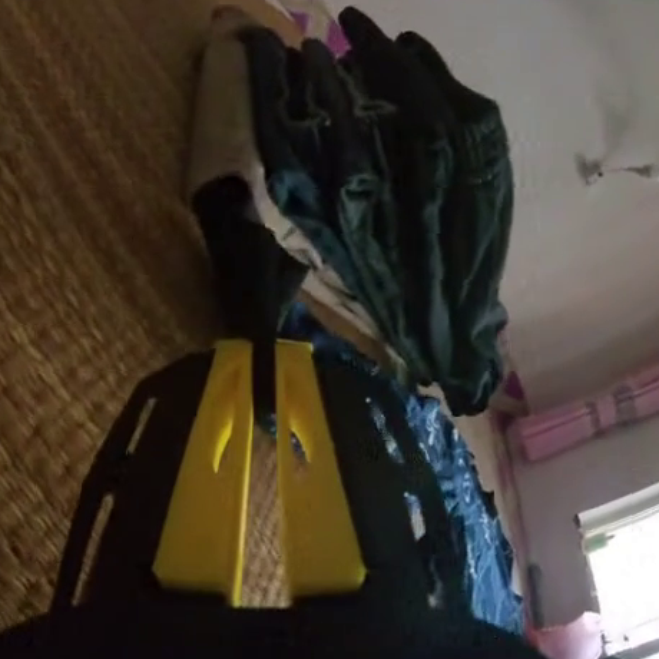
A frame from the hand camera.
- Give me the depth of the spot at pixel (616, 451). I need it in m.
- 2.17 m
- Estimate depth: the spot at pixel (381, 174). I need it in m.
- 0.41 m
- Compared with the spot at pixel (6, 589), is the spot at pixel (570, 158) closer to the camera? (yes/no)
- No
